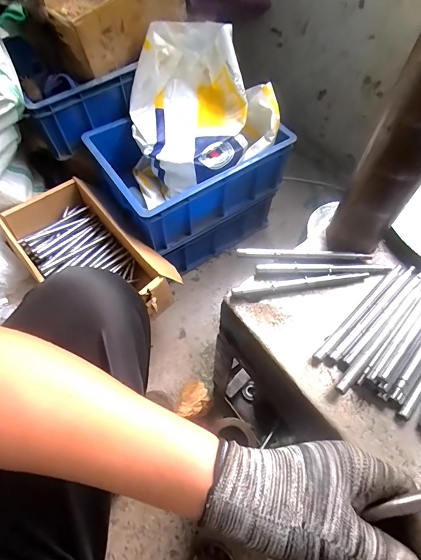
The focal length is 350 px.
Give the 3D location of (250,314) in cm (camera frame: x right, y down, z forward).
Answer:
(4.6, 4.0, 40.5)

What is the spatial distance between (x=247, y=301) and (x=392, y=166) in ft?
0.662

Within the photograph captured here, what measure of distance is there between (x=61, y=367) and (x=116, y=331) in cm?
8.2

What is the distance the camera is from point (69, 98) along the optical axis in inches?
28.07

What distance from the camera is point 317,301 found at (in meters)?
0.411

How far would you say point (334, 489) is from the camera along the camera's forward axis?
22.8 cm

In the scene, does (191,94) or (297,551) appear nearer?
(297,551)

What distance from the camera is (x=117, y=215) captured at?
36.56 inches

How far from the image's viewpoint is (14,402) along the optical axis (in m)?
0.259

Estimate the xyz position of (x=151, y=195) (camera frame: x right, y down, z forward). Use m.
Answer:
(-0.136, -0.193, 0.810)

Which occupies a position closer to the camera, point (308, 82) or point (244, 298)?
point (244, 298)

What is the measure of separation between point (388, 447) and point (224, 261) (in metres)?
0.660

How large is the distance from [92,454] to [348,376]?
0.246m

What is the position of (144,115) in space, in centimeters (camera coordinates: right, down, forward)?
(-15.3, -37.7, 81.1)

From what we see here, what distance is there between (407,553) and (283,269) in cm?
27.4

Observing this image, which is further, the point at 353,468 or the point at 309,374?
the point at 309,374

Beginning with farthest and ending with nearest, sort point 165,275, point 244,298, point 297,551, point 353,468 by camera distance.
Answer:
point 165,275
point 244,298
point 353,468
point 297,551

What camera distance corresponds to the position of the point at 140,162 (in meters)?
0.882

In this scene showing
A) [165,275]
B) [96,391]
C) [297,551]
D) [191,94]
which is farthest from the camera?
[191,94]

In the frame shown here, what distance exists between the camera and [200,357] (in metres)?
0.827

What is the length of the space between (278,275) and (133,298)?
17.3 centimetres

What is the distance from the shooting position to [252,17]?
0.886 metres

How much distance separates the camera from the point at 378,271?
427 mm
